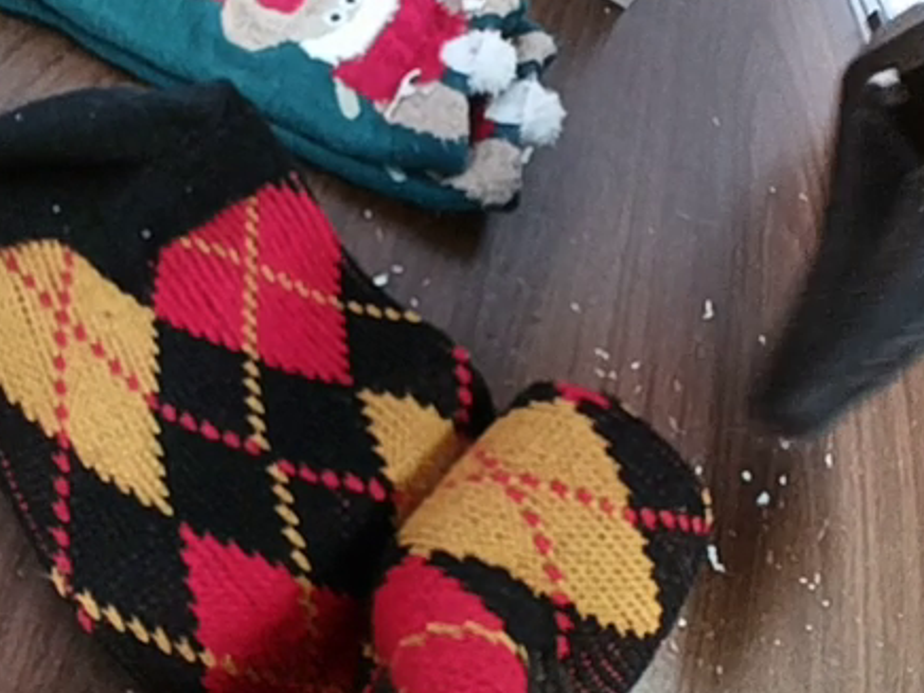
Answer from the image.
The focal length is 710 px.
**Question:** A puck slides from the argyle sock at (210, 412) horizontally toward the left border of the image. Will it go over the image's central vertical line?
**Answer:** no

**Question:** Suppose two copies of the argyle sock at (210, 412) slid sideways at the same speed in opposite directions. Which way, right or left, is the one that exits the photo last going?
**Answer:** right

